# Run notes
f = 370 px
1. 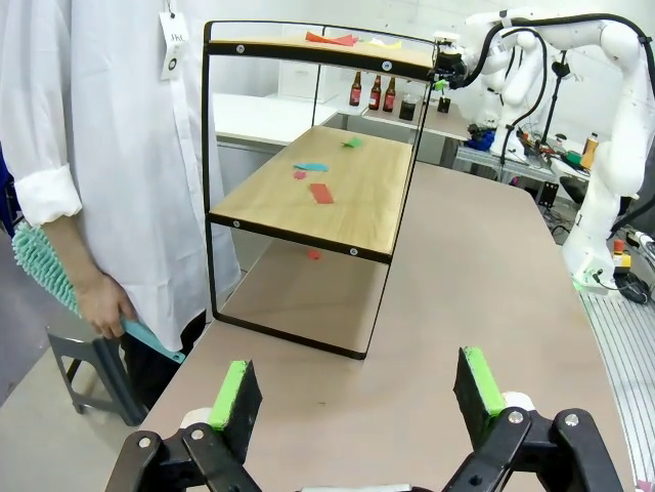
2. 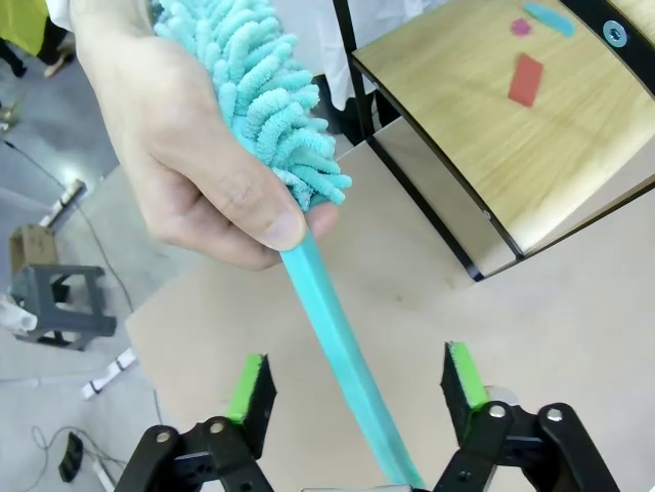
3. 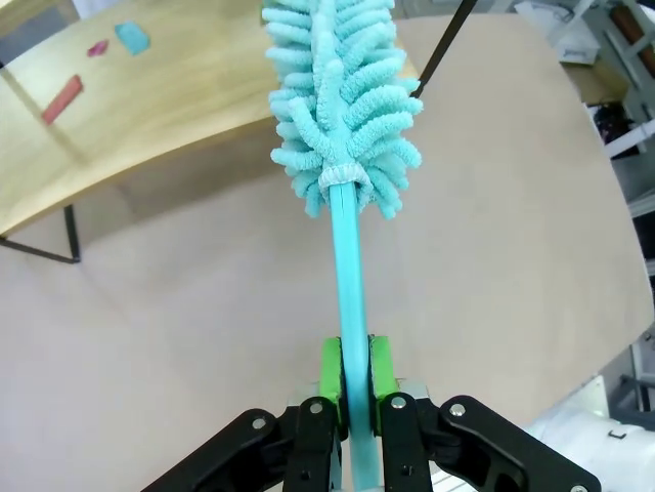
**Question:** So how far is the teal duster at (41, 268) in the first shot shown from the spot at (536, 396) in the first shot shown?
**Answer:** 32.6 inches

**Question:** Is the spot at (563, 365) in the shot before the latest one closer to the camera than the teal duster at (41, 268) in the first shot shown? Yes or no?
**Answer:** Yes

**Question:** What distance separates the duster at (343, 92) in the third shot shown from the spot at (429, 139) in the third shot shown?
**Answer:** 14.4 inches

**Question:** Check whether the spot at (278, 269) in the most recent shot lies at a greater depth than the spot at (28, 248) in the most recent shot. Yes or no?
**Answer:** Yes

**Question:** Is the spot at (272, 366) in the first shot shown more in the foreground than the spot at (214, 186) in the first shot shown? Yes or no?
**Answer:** Yes

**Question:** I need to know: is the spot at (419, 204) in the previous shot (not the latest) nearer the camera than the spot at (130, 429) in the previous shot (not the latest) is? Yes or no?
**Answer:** Yes

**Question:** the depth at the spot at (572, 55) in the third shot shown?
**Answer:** 59.5 inches

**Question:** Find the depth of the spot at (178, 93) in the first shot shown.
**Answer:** 20.8 inches

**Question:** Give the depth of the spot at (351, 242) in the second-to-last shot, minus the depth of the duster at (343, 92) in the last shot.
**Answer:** 11.3 inches

